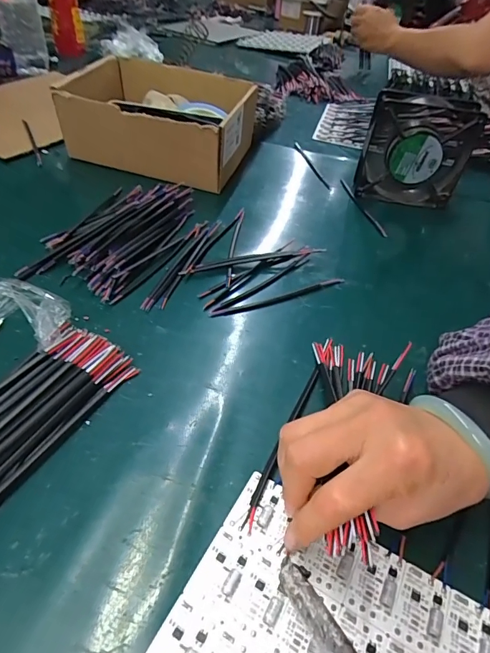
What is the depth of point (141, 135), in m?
0.51
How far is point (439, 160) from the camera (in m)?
0.48
